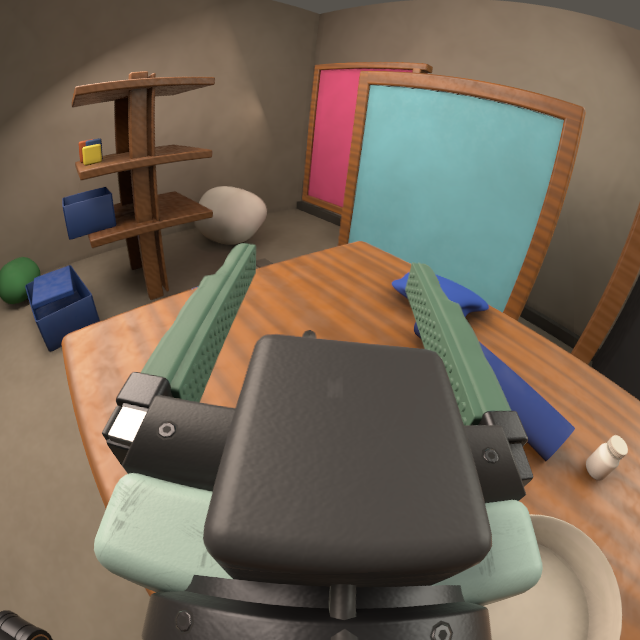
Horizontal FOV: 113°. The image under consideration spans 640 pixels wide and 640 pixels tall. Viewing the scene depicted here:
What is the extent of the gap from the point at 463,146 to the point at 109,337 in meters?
1.572

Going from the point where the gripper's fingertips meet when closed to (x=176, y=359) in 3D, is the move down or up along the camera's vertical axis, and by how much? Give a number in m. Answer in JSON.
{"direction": "down", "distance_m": 0.039}

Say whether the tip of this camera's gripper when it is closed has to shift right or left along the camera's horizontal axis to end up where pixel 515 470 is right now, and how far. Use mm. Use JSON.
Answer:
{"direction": "right", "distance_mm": 35}

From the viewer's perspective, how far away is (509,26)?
1.380 m

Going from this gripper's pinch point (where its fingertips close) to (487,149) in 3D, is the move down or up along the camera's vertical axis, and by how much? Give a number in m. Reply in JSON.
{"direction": "up", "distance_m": 0.753}

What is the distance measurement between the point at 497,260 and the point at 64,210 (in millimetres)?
2241

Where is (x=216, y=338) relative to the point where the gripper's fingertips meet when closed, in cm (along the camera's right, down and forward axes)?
(-4.3, 3.4, -5.7)

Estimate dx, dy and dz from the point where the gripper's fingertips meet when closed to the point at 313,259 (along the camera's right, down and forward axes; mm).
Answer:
(-22, -116, 593)

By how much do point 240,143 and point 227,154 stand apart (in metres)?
0.180

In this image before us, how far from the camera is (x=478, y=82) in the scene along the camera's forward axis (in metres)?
1.066

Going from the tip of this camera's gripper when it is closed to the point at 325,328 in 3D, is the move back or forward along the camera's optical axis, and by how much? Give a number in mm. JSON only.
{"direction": "forward", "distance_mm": 373}

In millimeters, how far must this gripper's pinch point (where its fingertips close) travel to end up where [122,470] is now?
320

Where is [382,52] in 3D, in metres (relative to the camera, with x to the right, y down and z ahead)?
(0.577, -2.469, 2.231)

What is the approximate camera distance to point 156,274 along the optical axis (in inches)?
72.74

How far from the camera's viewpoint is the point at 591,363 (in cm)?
180.2

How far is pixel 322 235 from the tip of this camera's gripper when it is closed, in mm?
3035

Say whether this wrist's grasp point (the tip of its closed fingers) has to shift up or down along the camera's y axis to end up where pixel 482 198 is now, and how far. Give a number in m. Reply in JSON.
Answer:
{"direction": "up", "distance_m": 0.545}

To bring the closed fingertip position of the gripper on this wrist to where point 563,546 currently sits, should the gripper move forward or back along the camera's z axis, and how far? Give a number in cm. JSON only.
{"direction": "forward", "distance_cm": 5.3}

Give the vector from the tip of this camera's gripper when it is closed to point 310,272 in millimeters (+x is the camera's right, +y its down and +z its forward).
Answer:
(-28, -76, 536)

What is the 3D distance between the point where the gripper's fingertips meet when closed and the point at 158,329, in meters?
0.427
